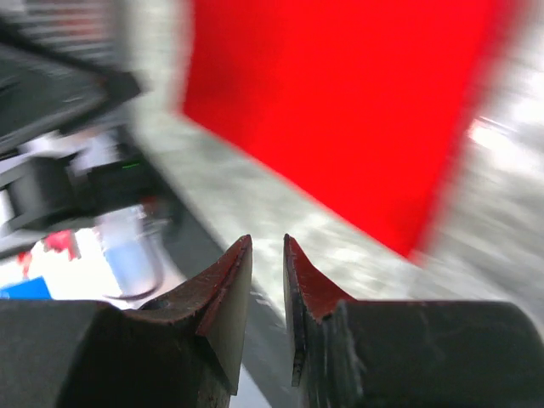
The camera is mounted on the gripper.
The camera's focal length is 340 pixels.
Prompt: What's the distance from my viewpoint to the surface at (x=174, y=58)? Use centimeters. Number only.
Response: 30.7

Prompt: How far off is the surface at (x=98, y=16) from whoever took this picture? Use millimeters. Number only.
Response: 368

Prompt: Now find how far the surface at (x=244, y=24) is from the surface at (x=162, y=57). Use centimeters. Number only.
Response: 14.1

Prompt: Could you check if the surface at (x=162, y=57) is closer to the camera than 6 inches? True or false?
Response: false

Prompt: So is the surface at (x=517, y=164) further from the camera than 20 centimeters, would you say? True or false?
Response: false

